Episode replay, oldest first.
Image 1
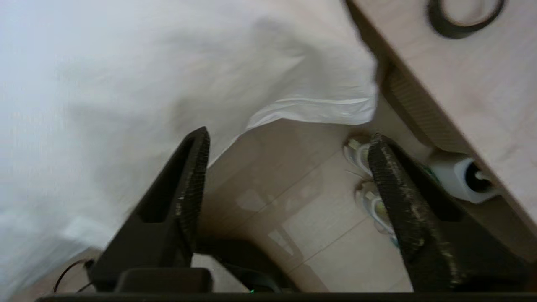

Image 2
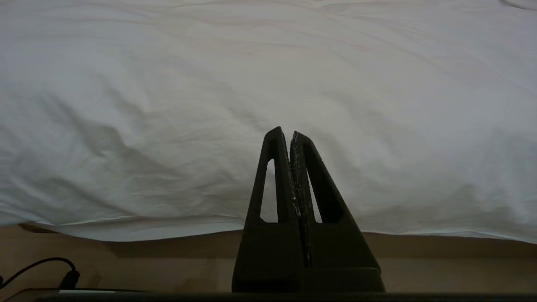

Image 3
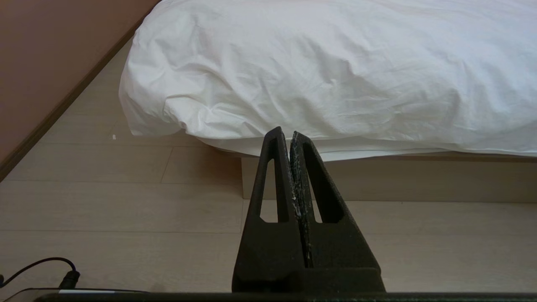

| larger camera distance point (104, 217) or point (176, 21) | Point (104, 217). |
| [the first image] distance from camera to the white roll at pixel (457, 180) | 708 mm. |
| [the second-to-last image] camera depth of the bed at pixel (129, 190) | 390 mm. |
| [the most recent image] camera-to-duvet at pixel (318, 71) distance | 514 mm. |
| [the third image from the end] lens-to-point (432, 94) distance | 285 mm. |
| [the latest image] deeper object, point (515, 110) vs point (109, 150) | Point (109, 150). |
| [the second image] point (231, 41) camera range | 407 mm. |
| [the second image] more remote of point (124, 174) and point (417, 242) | Point (417, 242). |
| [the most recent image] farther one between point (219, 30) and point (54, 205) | Point (54, 205). |
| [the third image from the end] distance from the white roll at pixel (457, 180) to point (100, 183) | 799 mm. |
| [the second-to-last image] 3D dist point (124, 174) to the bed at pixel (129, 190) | 27 mm. |
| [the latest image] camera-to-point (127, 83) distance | 529 mm. |
